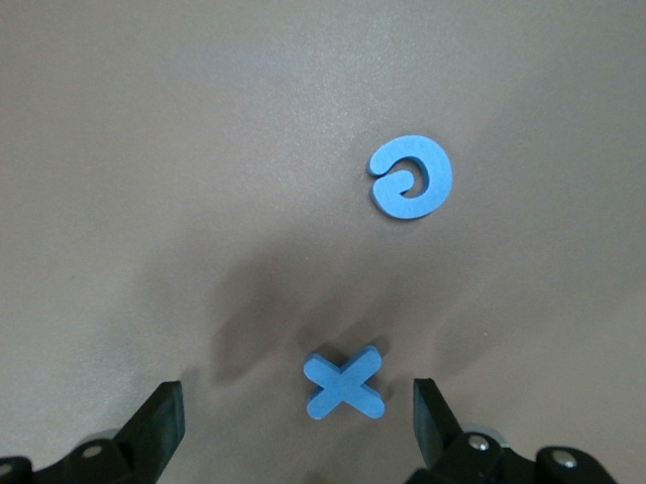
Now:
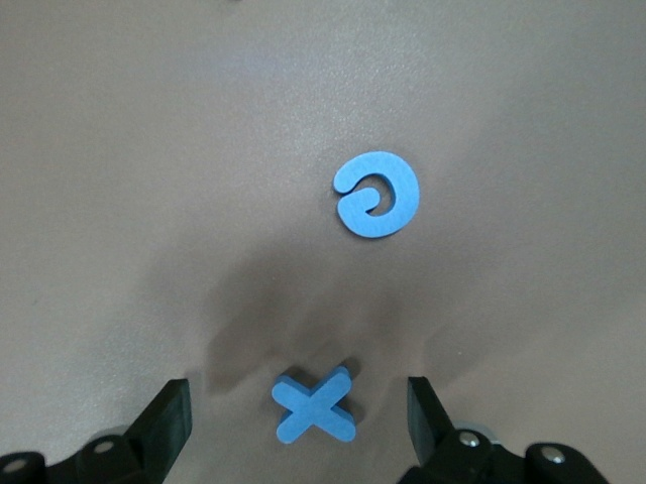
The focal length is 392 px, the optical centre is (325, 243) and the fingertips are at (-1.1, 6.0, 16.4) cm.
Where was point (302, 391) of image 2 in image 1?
[333, 369]
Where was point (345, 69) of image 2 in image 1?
[382, 55]
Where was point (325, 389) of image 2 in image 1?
[355, 367]
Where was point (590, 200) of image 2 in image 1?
[615, 187]
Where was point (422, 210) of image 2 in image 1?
[454, 193]
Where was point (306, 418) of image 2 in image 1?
[336, 395]
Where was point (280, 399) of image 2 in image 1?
[311, 376]
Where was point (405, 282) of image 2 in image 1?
[434, 264]
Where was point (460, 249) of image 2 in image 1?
[489, 233]
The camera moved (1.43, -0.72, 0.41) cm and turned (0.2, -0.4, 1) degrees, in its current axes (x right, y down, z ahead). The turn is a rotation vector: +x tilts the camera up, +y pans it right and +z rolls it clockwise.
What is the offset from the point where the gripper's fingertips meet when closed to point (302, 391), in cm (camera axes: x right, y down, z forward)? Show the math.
In image 1: (333, 369)
Lens distortion: small
Without the rotation = (333, 369) rotated by (-0.2, 0.4, -1) degrees = (338, 370)
Parallax in x = 338 - 302 = 36 px
Pixels from centre = 338 - 325 = 13 px
Depth = (focal length × move right - pixels from centre × move ahead) / parallax = (392 × 1.43 - 13 × 0.41) / 36 = (560.56 - 5.33) / 36 = 555.23 / 36 = 15.4 cm
Right of the camera = (x - centre x) × depth / focal length = (302 - 325) × 15.4 / 392 = -0.9 cm
Down from the camera = (y - centre y) × depth / focal length = (391 - 243) × 15.4 / 392 = 5.8 cm
Offset = (right, down, depth) - fingertips = (-0.9, 5.8, 15.4) - (-1.1, 6.0, 16.4) = (0.2, -0.2, -1.0) cm
Is that point where the fingertips would close? yes
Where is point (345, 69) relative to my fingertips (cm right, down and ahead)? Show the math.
In image 1: (382, 55)
Lens distortion: small
Without the rotation = (382, 55) rotated by (-0.2, 0.4, -1) degrees = (381, 56)
Parallax in x = 381 - 345 = 36 px
Pixels from centre = 381 - 325 = 56 px
Depth = (focal length × move right - pixels from centre × move ahead) / parallax = (392 × 1.43 - 56 × 0.41) / 36 = (560.56 - 22.96) / 36 = 537.6 / 36 = 14.9 cm
Right of the camera = (x - centre x) × depth / focal length = (345 - 325) × 14.9 / 392 = 0.8 cm
Down from the camera = (y - centre y) × depth / focal length = (69 - 243) × 14.9 / 392 = -6.6 cm
Offset = (right, down, depth) - fingertips = (0.8, -6.6, 14.9) - (-1.1, 6.0, 16.4) = (1.9, -12.6, -1.5) cm
Is that point where the fingertips would close? no
